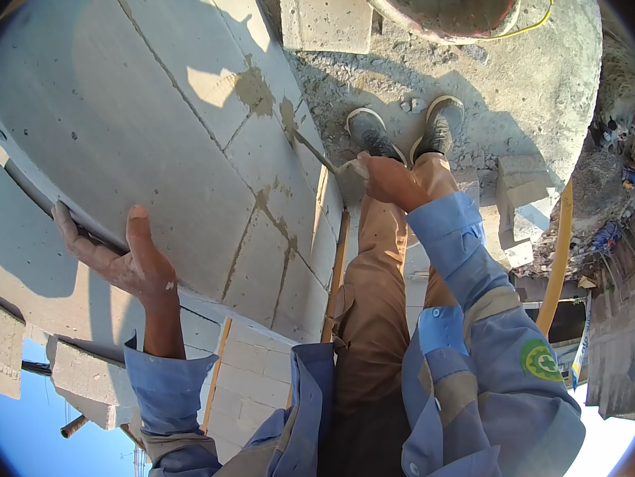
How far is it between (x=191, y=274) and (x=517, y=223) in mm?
845

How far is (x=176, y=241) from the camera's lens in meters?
0.261

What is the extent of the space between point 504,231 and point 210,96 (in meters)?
0.999

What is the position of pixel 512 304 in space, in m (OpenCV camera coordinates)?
(0.249, 0.082, 0.227)

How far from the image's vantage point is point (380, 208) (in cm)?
62.4

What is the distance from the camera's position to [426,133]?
59.6 cm

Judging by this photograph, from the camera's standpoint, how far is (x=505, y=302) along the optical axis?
0.761 ft

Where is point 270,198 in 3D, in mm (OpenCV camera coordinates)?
(-93, -80, 474)

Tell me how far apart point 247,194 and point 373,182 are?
22.9 cm

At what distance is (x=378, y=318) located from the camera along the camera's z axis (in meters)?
0.490

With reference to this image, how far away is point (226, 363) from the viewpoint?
1503mm

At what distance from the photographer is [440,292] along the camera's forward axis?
0.458 metres

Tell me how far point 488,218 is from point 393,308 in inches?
30.07

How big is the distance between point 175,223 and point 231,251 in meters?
0.114

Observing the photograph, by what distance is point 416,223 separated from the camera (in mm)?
383

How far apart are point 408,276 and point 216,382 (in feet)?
5.075

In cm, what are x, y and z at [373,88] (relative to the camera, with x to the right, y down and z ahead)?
(15.4, -41.0, 56.5)

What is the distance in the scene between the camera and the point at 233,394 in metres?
1.372
